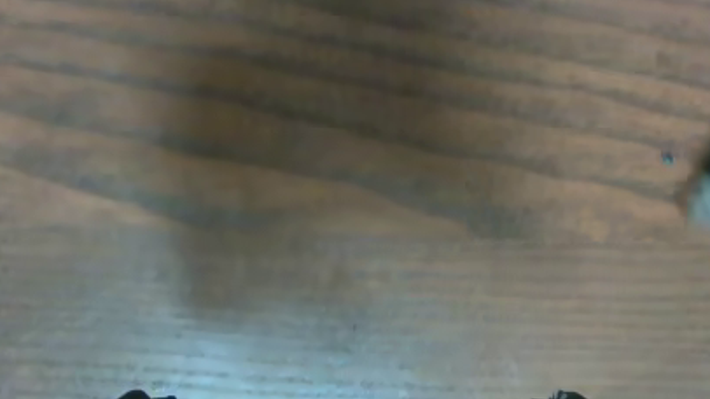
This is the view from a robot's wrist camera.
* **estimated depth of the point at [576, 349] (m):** 0.175
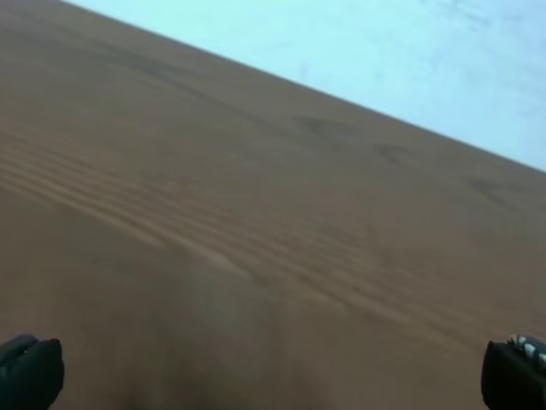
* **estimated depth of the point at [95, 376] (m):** 0.233
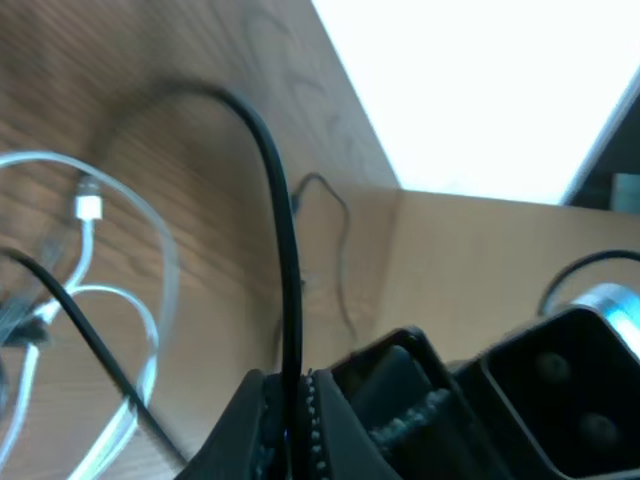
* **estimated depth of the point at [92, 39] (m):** 0.247
